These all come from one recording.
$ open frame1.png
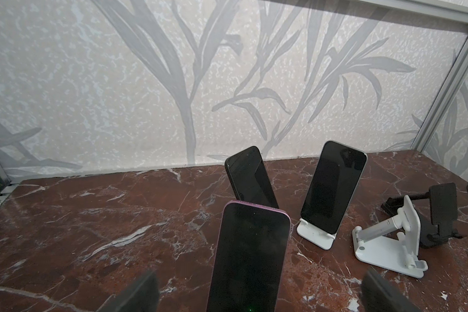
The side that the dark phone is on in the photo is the right.
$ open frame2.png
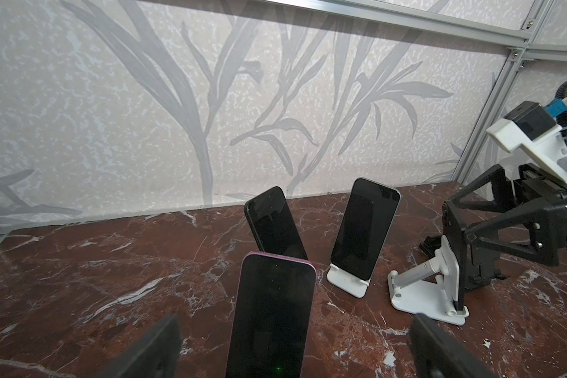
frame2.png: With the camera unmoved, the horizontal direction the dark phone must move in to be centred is left.
